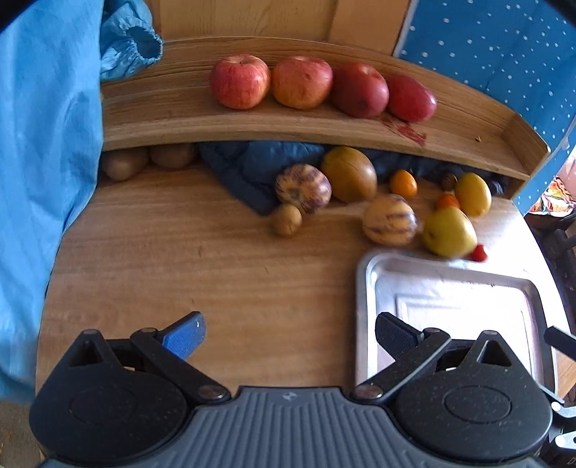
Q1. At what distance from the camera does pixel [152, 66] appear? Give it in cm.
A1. ~23.2 cm

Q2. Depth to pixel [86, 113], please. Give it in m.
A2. ~0.173 m

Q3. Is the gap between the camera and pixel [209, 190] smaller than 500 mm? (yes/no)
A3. Yes

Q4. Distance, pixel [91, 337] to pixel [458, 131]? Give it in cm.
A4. ~46.4 cm

